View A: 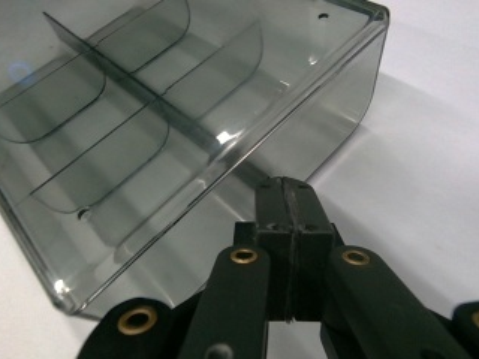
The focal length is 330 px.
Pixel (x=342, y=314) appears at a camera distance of 6.1 centimetres.
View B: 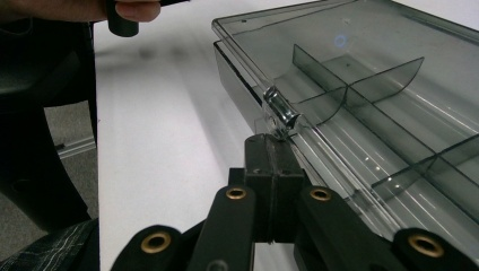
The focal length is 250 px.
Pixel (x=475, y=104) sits 14.0 centimetres from the camera.
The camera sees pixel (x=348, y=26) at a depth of 19.2 centimetres.
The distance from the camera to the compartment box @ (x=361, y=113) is 16.4 centimetres.
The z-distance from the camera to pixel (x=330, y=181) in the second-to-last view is 13.0 centimetres.
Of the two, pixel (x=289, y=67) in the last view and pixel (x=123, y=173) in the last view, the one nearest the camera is pixel (x=123, y=173) in the last view.
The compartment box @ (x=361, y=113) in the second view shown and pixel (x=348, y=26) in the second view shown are 7.6 centimetres apart.
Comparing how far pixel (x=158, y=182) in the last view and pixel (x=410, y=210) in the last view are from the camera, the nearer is pixel (x=410, y=210) in the last view.
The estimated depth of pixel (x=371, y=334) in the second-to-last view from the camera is 4.9 centimetres.
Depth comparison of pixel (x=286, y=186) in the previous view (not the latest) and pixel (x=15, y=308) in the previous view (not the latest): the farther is pixel (x=15, y=308) in the previous view (not the latest).
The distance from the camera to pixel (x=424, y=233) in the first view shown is 11.2 centimetres.
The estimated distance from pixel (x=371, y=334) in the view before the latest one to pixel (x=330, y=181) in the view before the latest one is 8.6 centimetres.
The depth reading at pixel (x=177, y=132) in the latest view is 17.4 centimetres.
